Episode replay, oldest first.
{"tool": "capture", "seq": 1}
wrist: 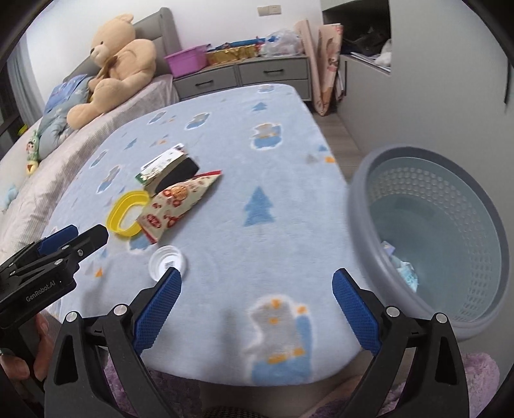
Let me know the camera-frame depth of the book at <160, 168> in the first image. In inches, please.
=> 10.2 inches
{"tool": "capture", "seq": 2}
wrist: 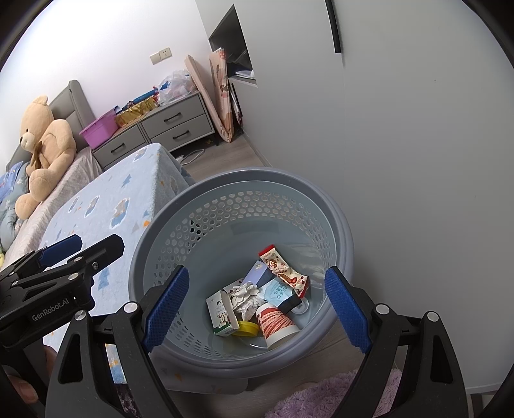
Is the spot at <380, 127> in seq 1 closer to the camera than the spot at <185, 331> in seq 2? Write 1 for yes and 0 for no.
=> 0
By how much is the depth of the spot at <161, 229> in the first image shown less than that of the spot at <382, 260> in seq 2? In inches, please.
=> 5.3 inches
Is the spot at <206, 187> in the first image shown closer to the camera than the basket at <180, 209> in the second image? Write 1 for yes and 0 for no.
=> 1
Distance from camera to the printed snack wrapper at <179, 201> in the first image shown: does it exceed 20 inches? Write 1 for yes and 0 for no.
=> 0
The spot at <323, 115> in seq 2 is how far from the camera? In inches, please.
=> 13.6 inches
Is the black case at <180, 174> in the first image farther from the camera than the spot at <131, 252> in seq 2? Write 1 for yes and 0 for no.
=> 0
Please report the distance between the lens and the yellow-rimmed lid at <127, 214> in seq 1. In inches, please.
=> 9.9 inches
